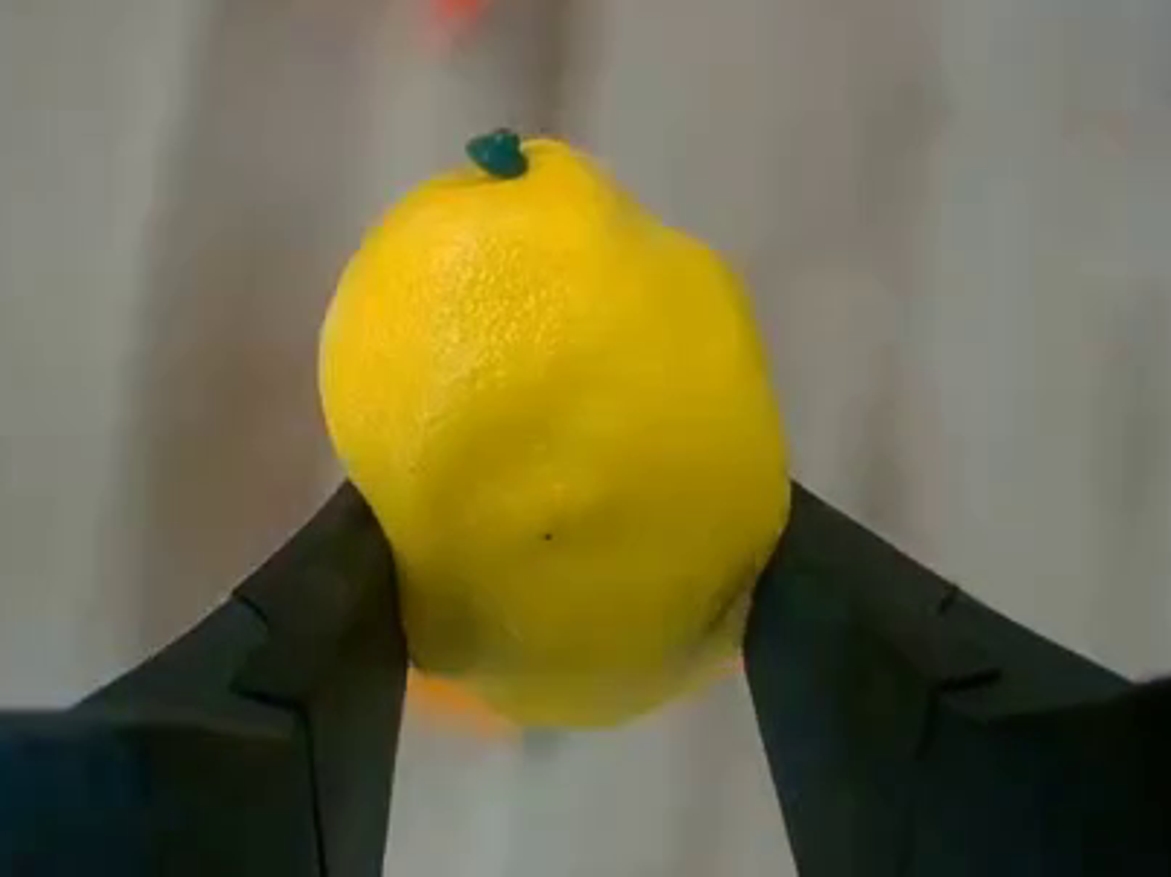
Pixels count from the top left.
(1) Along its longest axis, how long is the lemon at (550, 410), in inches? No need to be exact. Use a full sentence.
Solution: End to end, the lemon at (550, 410) spans about 2 inches.
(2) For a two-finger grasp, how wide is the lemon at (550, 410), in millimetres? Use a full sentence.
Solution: From the image, the width of the lemon at (550, 410) is estimated at 41 millimetres.
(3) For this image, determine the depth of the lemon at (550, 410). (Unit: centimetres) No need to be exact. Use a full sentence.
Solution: In this image, the depth of the lemon at (550, 410) is roughly 8 centimetres.
